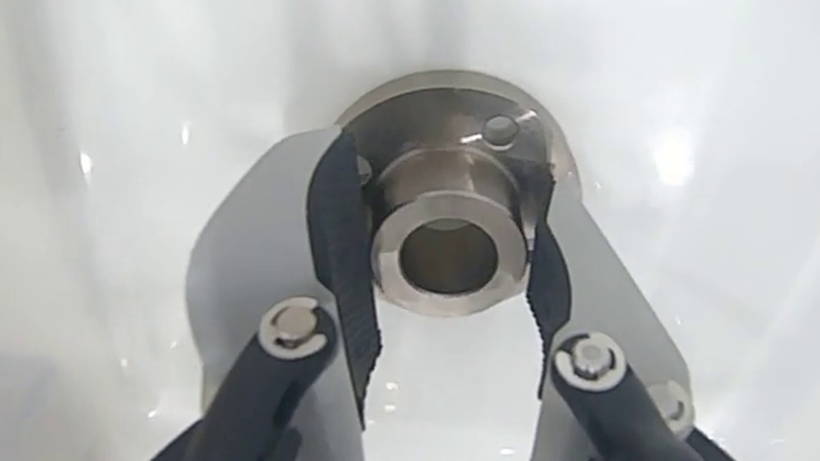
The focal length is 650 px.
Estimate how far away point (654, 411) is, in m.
0.084
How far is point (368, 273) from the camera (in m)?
0.114
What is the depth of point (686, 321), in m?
0.163
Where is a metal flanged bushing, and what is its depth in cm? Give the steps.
Position in the image: (464, 161)
Endpoints: (439, 72), (493, 304)
Size in the image = sqrt((493 - 439)^2 + (304 - 72)^2) = 238 px
Actual size ≈ 4.6 cm
Distance = focal length * actual size / size in the image = 650 * 4.6 / 238 = 12.6 cm
